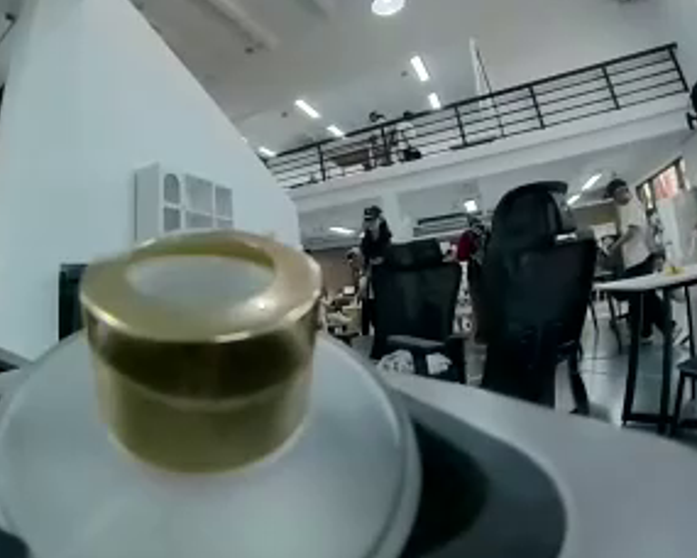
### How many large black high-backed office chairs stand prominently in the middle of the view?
Two chairs

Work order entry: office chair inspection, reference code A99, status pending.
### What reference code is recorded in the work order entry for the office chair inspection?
A99

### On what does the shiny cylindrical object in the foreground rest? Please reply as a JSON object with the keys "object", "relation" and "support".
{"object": "shiny cylindrical object", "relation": "on", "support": "round white surface"}

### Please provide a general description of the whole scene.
The photo shows a spacious indoor workplace with white walls, ceiling lights and an upper level bordered by a dark railing. A gold-coloured cylindrical object appears close to the camera, while black office chairs, tables and several people are visible beyond it.

### Now determine: the surface at <201, 121> or the spot @ <201, 390>, which is farther from the camera? Reply in plain English.
Seen from the camera, of the surface at <201, 121> and the spot @ <201, 390> the further one is the surface at <201, 121>.

### Estimate depth: the surface at <182, 201>. Round it. Reply in plain English.
The surface at <182, 201> sits 2.5m from the camera.

